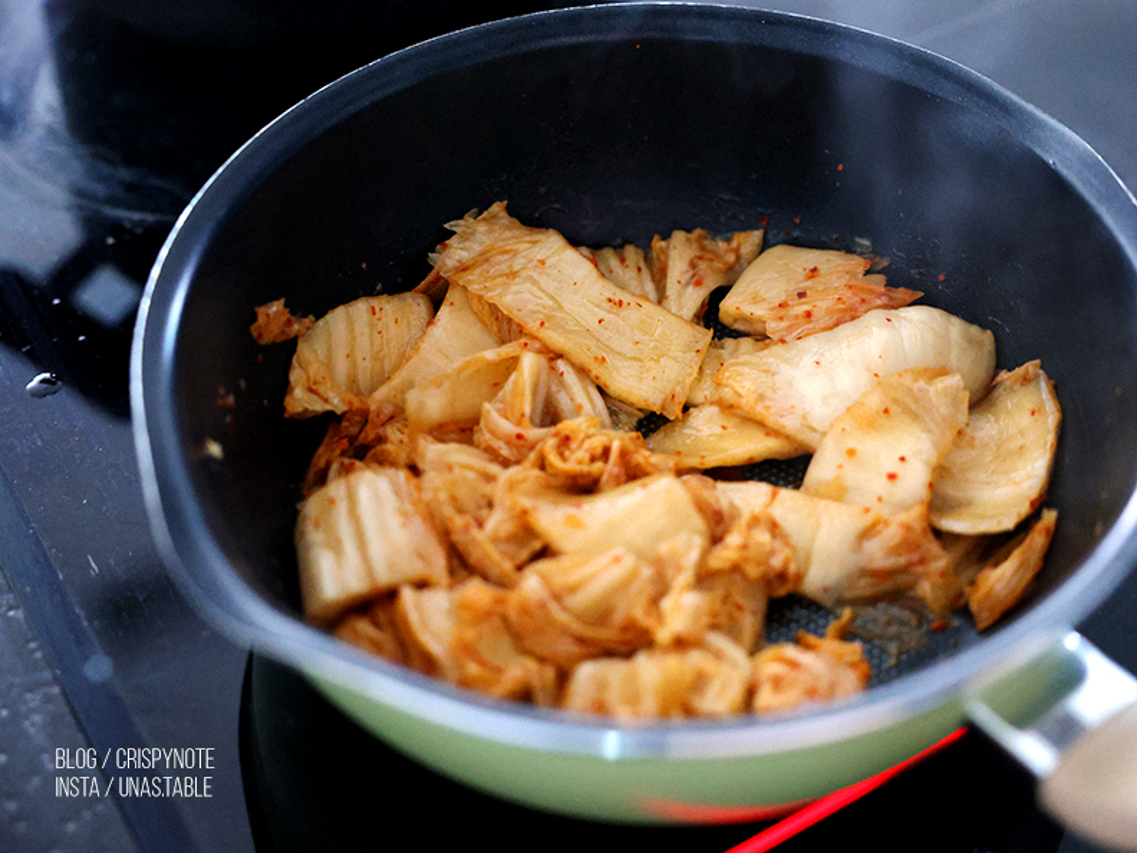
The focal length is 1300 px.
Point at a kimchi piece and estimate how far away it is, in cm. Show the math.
Position in the image: (577, 310)
Endpoints: (451, 227), (689, 382)
Size in pixels = sqrt((689 - 451)^2 + (382 - 227)^2) = 284 px
Physical size: about 6.4 cm
Distance from the camera = focal length * physical size / size in pixels = 1300 * 6.4 / 284 = 29.3 cm
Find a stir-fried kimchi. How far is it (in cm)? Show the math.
Position in the image: (656, 524)
Endpoints: (312, 467), (1047, 467)
Size in pixels = 1047 - 312 = 735 px
Physical size: about 15.0 cm
Distance from the camera = focal length * physical size / size in pixels = 1300 * 15.0 / 735 = 26.5 cm
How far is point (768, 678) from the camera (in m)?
0.22
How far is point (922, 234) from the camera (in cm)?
29.7
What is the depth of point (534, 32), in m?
0.28
